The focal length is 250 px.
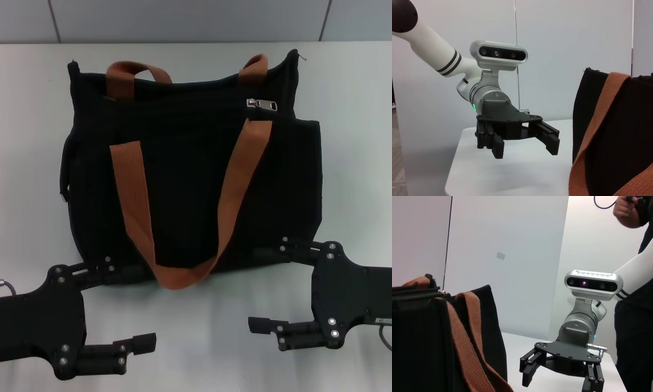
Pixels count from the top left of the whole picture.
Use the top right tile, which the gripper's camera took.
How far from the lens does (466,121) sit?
837 mm

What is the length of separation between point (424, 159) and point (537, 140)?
0.418 m

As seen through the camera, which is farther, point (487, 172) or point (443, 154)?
point (443, 154)

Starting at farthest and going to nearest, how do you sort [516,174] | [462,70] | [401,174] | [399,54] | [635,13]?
1. [401,174]
2. [635,13]
3. [399,54]
4. [462,70]
5. [516,174]

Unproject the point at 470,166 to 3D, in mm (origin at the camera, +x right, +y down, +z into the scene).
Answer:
(-112, 140, 512)

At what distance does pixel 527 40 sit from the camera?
82.7cm

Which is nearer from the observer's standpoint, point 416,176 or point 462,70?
point 462,70

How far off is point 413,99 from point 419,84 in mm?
52

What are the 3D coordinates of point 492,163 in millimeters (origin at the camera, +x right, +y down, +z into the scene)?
(-69, 137, 522)

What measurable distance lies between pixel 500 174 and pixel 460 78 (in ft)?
1.408

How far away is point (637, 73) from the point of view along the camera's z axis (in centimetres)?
88.0

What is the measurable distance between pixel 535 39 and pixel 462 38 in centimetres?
23.9

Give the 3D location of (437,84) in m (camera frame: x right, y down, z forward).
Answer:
(-0.283, -0.045, 0.804)

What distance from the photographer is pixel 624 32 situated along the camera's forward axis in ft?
2.856

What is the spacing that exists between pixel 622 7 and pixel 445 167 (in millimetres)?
818

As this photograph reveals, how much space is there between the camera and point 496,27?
0.805 metres

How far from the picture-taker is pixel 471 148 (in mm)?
618

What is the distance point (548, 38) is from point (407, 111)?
51.8 centimetres

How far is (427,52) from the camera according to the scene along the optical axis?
0.457 metres

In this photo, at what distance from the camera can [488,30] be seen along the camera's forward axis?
802 millimetres

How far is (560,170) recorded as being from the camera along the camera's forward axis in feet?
1.592

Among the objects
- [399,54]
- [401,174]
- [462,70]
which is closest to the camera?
[462,70]
